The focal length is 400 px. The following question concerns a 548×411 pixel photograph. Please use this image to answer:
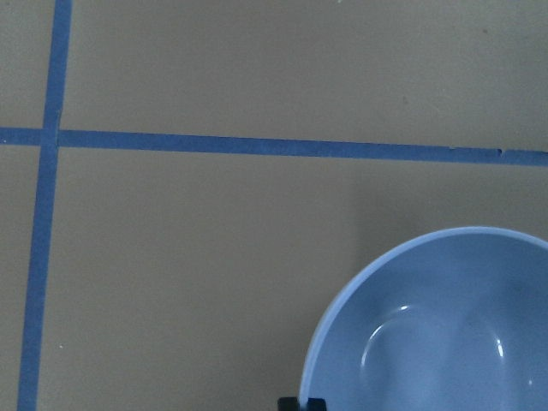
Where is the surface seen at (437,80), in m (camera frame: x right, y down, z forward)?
(0.099, -0.077, 0.241)

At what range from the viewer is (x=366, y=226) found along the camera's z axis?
23.1 cm

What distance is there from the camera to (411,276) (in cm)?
20.1

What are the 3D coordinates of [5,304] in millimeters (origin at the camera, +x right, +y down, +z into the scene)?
(-145, 52, 213)

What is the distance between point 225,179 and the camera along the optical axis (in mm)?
227

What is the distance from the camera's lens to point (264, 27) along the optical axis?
0.776ft

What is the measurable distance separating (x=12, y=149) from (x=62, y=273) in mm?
75

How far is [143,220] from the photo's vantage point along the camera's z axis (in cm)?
22.2

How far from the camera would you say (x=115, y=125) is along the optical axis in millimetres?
226

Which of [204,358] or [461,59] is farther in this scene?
[461,59]

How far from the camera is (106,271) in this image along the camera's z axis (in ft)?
0.717

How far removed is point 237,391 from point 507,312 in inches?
5.82

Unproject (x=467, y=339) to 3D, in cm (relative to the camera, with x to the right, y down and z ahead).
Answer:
(10.2, 7.0, 20.9)

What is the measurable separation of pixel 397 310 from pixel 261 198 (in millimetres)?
95

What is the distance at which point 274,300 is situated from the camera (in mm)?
223

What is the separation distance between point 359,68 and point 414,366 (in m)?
0.171

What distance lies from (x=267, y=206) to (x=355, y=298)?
2.75 inches

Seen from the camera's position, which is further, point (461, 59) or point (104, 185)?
point (461, 59)

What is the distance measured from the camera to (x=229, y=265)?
0.223 metres

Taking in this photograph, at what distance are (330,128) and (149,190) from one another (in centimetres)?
11.0
